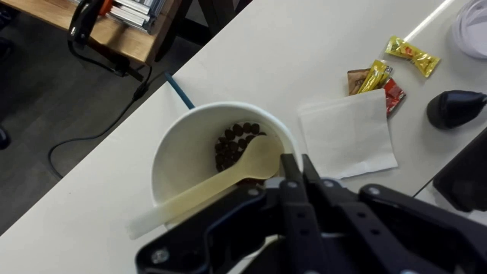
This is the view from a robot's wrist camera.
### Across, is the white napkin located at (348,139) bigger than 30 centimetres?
no

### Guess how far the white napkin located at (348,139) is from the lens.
0.418 metres

